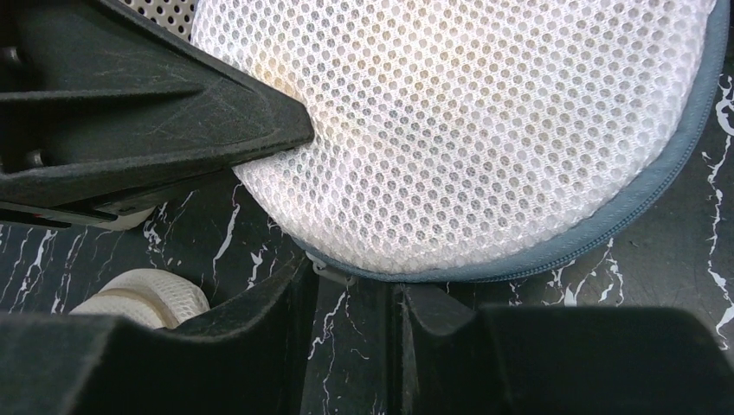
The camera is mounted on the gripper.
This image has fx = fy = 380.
Checking pixel (595, 205) against pixel (421, 377), the one with less depth is pixel (421, 377).
The depth of pixel (221, 314) is 8 cm.
Measured from the camera, the closer of pixel (498, 260) and pixel (24, 367) is pixel (24, 367).
Of pixel (679, 110) and pixel (250, 182), the one in front from the camera's view is pixel (679, 110).
The distance separating pixel (679, 110) and pixel (595, 205) is roughly 3 cm.
The actual distance between pixel (421, 377) and pixel (250, 182) is close to 9 cm.
